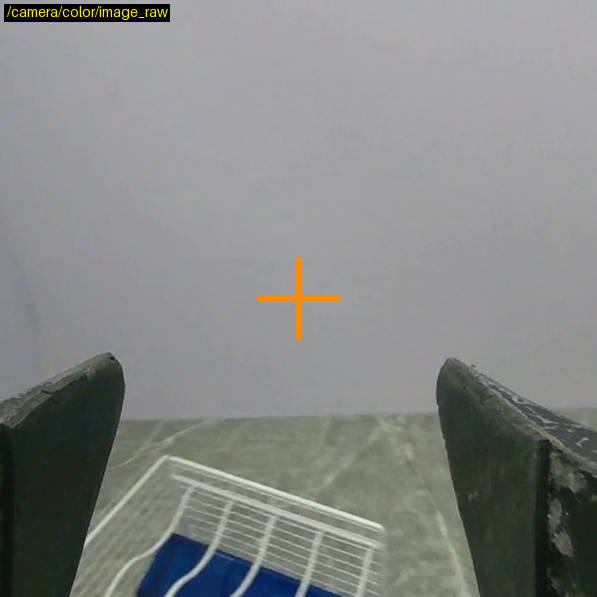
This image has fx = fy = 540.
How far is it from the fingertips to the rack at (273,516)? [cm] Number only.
31.7
